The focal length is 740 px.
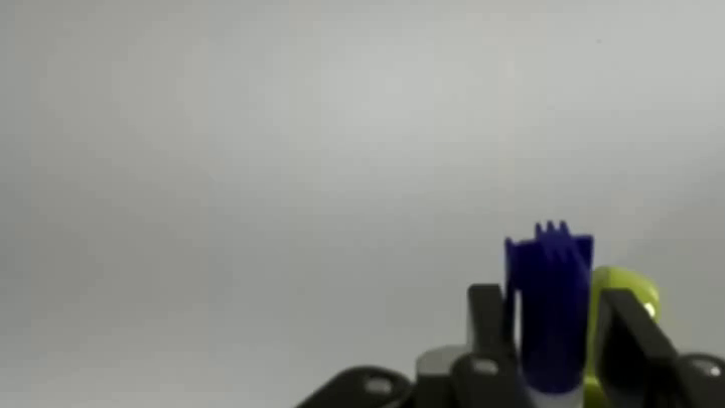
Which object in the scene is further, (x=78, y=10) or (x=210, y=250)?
(x=78, y=10)

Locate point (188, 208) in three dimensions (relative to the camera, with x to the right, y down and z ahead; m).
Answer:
(-0.069, 0.002, 0.302)

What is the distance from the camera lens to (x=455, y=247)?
28.9 cm

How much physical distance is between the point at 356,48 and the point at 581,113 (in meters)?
0.094

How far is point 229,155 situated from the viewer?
0.998ft

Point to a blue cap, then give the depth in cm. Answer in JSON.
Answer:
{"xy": [554, 318], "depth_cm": 16.3}

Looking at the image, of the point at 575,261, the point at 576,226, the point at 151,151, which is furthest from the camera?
the point at 151,151

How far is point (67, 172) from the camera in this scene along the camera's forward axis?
0.310m

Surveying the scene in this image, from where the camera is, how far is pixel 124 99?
1.026 ft

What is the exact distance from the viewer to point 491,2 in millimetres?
304

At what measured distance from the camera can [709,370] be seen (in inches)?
4.76

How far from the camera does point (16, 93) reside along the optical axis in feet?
1.042

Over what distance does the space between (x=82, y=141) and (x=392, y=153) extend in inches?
4.95

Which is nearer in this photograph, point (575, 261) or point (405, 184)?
point (575, 261)

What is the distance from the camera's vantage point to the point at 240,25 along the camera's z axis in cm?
31.3

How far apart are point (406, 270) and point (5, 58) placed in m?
0.186

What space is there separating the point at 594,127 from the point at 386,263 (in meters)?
0.099

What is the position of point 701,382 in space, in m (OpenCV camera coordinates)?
(0.056, 0.030, 0.117)
